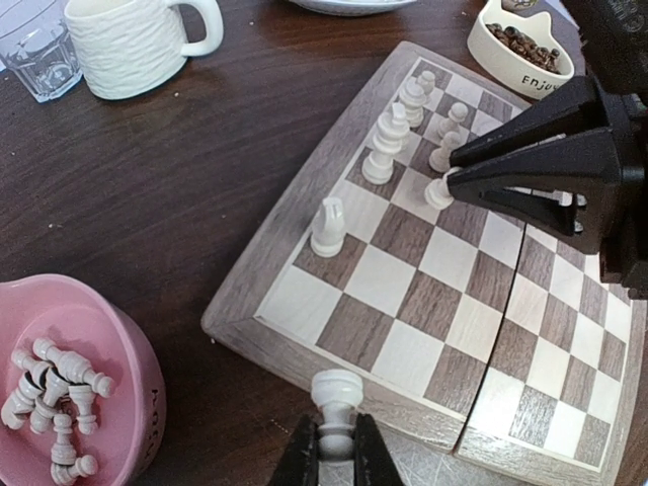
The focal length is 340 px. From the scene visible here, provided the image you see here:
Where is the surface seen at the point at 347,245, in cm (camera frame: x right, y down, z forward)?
(0.8, -0.4, 18.2)

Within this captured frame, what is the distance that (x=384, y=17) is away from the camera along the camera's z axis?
1.051 feet

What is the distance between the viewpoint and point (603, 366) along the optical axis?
6.78 inches

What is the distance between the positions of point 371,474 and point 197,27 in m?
0.385

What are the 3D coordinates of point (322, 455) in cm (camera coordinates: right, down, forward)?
(-0.3, 5.5, 8.2)

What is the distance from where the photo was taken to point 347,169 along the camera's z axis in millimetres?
200

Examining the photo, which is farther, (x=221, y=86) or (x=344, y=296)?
(x=221, y=86)

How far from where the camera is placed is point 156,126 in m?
0.227

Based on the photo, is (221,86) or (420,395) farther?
(221,86)

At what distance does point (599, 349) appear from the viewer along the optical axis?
176 mm

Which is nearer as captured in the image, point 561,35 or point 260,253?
point 260,253

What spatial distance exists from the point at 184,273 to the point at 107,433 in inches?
4.13

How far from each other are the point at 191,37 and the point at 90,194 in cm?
19.0

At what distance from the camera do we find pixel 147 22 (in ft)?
0.614

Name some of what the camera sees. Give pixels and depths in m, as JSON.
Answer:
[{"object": "board", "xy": [295, 203], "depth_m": 0.187}]

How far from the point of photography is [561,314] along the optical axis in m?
0.182

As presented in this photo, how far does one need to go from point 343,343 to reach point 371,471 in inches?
3.88

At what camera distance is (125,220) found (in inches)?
7.73
